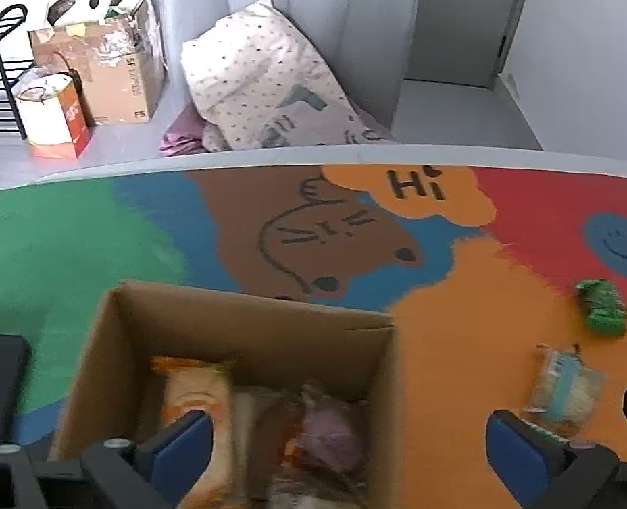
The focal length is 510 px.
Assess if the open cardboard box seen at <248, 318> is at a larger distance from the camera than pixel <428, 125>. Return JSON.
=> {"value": false}
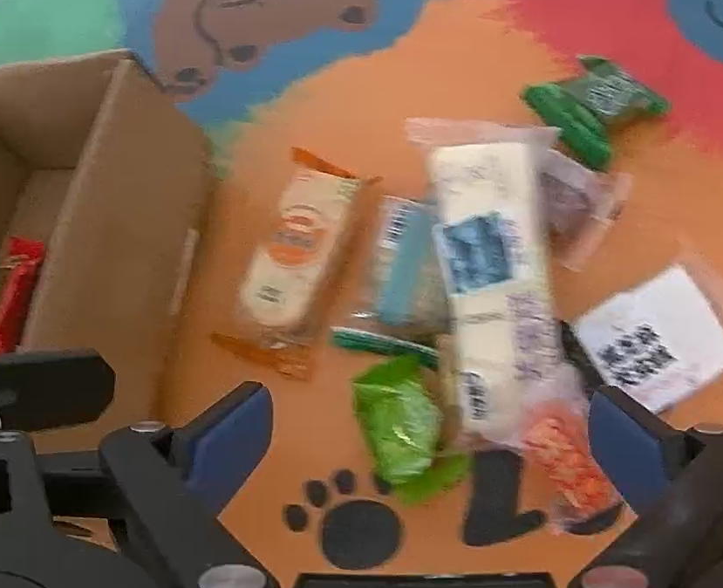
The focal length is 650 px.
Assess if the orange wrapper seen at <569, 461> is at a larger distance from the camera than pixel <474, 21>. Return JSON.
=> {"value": false}
